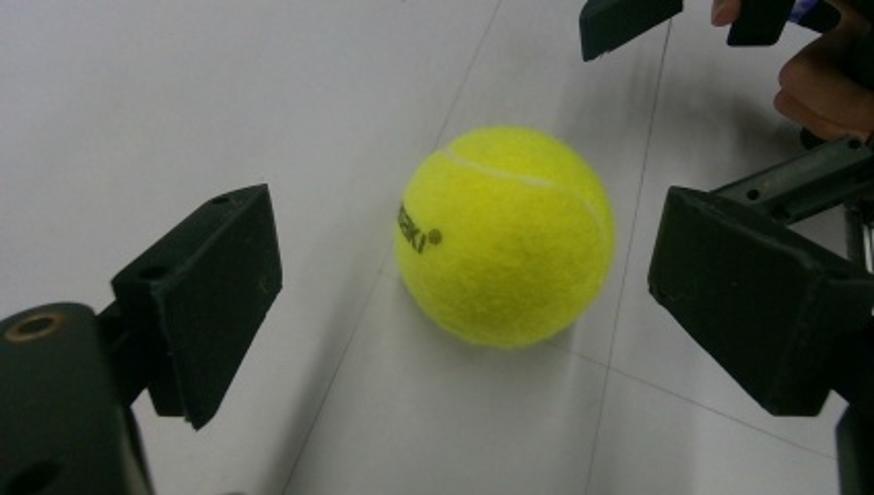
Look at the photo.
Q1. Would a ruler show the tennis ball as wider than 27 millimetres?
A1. Yes

